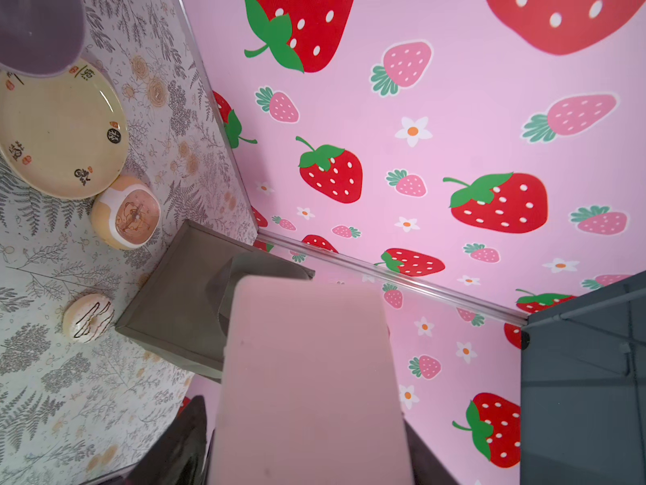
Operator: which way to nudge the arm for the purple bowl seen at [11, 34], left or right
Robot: left
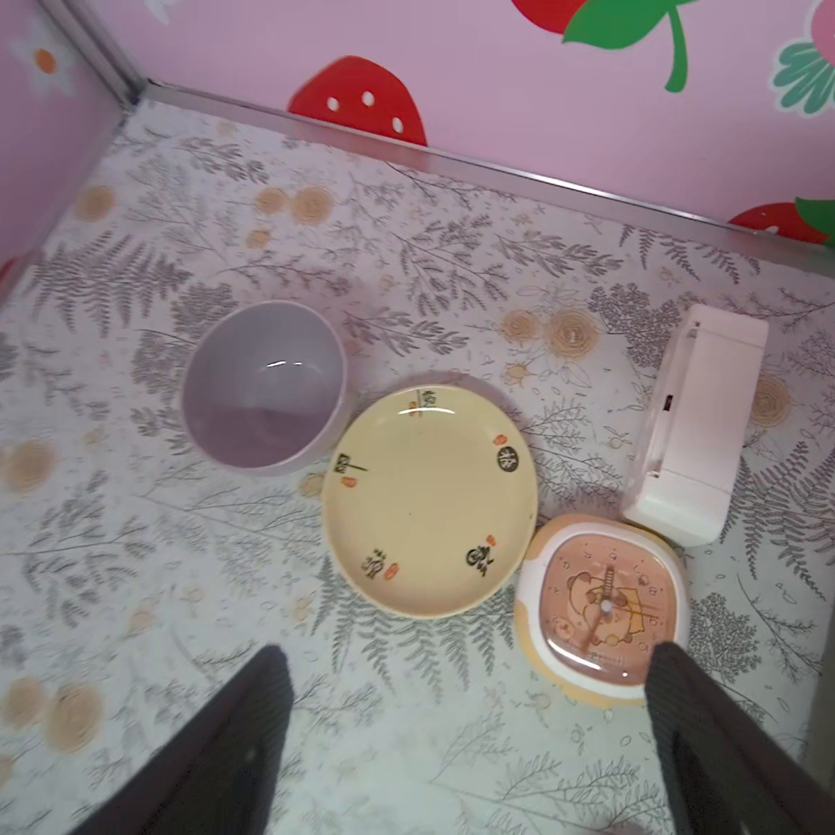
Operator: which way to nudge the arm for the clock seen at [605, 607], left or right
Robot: right
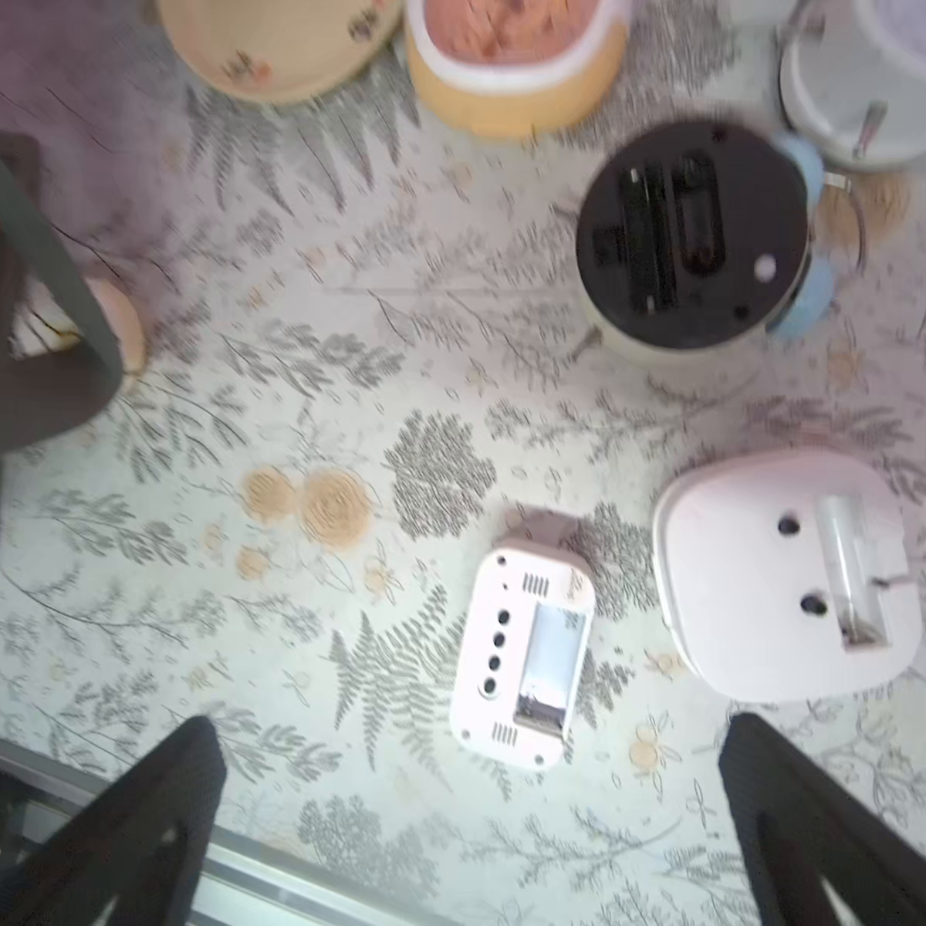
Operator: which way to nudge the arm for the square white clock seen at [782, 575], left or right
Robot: right
